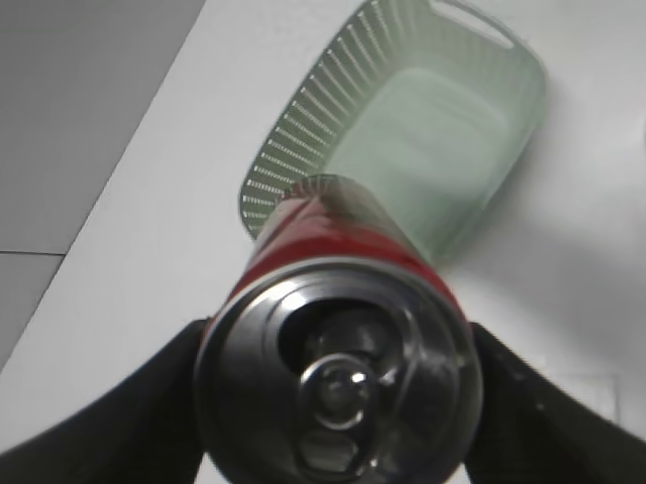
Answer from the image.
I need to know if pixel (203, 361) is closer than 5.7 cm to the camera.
No
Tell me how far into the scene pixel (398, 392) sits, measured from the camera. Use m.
0.087 m
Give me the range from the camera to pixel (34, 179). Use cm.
45.2 cm
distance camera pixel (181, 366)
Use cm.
9.4 cm
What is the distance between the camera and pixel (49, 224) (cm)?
49.0 cm
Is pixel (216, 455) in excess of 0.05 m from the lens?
Yes
